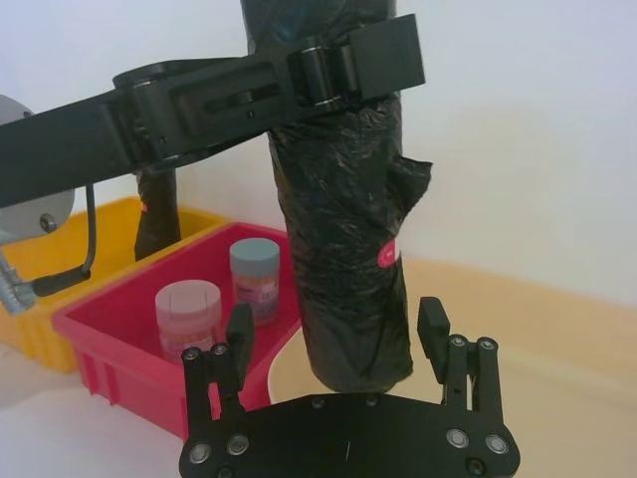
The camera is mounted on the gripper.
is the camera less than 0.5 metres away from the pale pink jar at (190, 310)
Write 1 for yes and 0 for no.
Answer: 1
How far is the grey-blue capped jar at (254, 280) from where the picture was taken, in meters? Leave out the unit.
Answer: 0.379
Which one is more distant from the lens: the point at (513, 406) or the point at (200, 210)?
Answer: point at (200, 210)
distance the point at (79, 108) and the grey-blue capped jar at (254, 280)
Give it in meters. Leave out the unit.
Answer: 0.260
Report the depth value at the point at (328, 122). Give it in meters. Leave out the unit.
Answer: 0.133
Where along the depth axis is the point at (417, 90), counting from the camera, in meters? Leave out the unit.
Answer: 0.357
